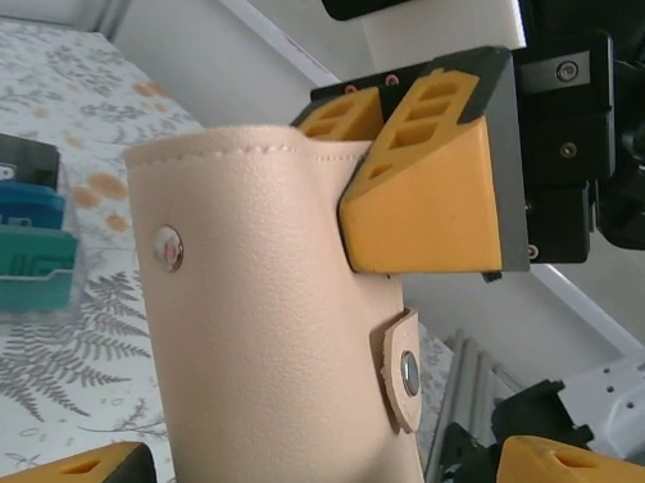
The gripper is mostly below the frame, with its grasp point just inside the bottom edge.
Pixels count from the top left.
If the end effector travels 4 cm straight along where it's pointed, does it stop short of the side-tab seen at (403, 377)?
no
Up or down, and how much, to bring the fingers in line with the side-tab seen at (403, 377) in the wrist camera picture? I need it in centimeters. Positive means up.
+0.8
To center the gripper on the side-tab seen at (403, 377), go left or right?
right
